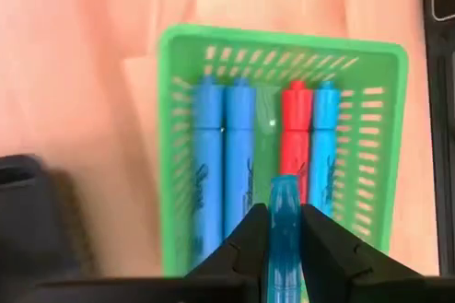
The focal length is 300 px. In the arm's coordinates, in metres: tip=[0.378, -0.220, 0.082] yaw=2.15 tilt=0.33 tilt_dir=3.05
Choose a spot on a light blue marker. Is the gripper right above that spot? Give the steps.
Light blue marker: at (283, 199)
Where the gripper would land: (251, 190)
Error right in the picture ≈ -0.004 m
Error up in the picture ≈ 0.011 m (measured in the arm's xy plane; from this camera angle, the point appears below the landing spot)
Picture right, in the arm's axes = (cos(yaw), sin(yaw)) = (cos(2.15), sin(2.15)) = (-0.547, 0.837)
Picture up, in the arm's axes = (-sin(yaw), cos(yaw)) = (-0.837, -0.547)
Move = error right × picture right + error up × picture up = -0.004 × (-0.547, 0.837) + 0.011 × (-0.837, -0.547) = (-0.007, -0.009) m
Target = tip + move = (0.378, -0.220) + (-0.007, -0.009) = (0.371, -0.229) m
Distance to move = √((-0.007)² + (-0.009)²) = 0.011 m
Lined up (within 0.02 m)? 0.011 < 0.02, so yes
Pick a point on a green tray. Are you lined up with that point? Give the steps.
Green tray: at (377, 138)
Where the gripper would land: (251, 190)
Error right in the picture ≈ 0.063 m
Error up in the picture ≈ 0.031 m
Picture right, in the arm's axes = (cos(yaw), sin(yaw)) = (cos(2.15), sin(2.15)) = (-0.547, 0.837)
Picture up, in the arm's axes = (-sin(yaw), cos(yaw)) = (-0.837, -0.547)
Move = error right × picture right + error up × picture up = 0.063 × (-0.547, 0.837) + 0.031 × (-0.837, -0.547) = (-0.060, 0.036) m
Target = tip + move = (0.378, -0.220) + (-0.060, 0.036) = (0.318, -0.184) m
Distance to move = √((-0.060)² + 0.036²) = 0.070 m
Lined up (within 0.02 m)? 0.070 ≥ 0.02, so no
